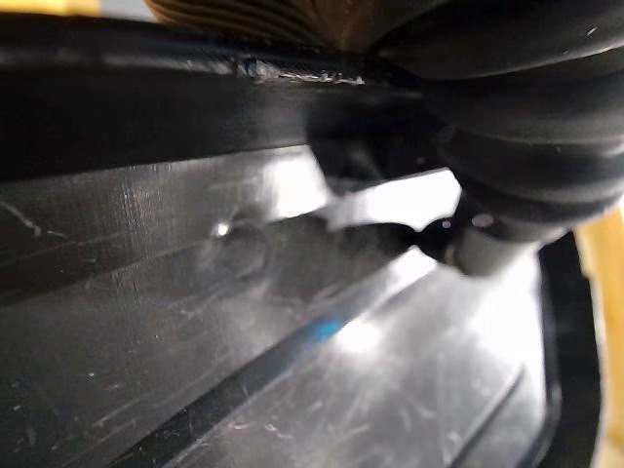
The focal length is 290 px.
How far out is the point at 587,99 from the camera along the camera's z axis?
0.040 metres

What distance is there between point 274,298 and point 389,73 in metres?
0.062

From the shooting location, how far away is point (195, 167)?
0.213 ft

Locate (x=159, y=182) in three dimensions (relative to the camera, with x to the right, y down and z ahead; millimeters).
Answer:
(-33, -12, 61)

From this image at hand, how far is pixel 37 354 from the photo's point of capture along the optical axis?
0.172 ft

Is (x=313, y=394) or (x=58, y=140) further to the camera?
(x=313, y=394)

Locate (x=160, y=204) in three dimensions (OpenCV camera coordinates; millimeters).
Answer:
(-33, -8, 61)

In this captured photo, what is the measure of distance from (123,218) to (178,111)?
25 millimetres

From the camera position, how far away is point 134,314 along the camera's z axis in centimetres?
6.1

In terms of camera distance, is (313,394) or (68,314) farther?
(313,394)

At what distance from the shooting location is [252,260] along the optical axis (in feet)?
0.257

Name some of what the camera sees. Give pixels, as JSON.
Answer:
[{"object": "black housing", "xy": [292, 341]}]

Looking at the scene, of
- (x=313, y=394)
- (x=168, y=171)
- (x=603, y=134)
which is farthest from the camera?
(x=313, y=394)

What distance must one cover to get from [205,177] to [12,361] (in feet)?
0.157

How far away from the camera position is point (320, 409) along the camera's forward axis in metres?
0.093

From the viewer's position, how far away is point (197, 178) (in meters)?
0.065

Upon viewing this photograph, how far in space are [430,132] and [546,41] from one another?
0.046 metres

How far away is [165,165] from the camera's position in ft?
0.200
